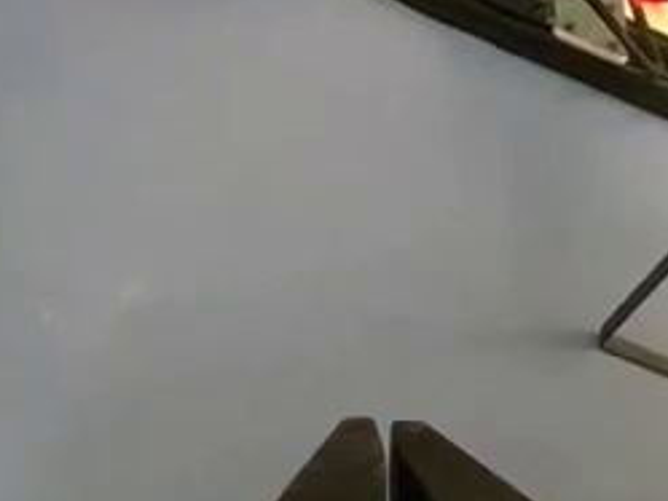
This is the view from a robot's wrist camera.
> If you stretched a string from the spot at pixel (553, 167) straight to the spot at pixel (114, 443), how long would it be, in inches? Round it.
12 inches
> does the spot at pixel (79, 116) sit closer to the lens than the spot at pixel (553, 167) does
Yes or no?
yes
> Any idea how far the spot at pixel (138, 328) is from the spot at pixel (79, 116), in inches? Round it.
5 inches
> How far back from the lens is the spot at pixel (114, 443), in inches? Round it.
11 inches
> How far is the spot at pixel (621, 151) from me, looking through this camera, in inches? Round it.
20 inches
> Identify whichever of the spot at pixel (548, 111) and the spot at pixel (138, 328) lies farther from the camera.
the spot at pixel (548, 111)
